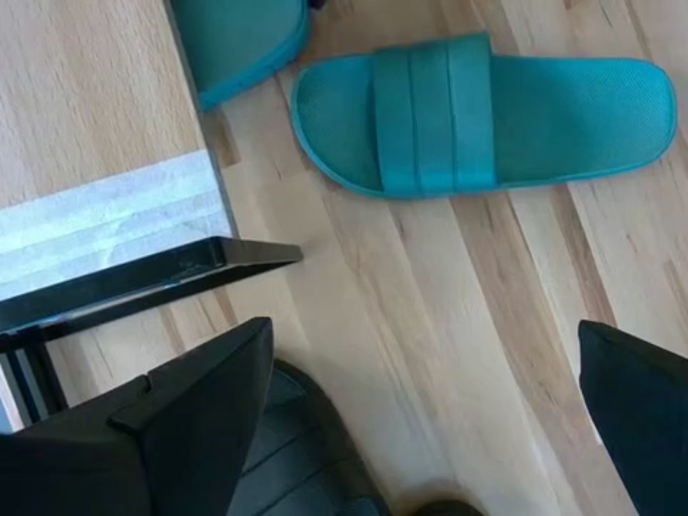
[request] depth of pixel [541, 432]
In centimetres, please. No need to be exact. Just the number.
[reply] 34
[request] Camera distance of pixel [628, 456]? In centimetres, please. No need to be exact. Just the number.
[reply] 8
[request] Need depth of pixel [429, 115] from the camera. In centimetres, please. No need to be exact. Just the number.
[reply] 29
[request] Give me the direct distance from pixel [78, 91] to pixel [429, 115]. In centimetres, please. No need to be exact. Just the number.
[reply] 19
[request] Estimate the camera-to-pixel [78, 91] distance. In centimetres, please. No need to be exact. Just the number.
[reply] 21
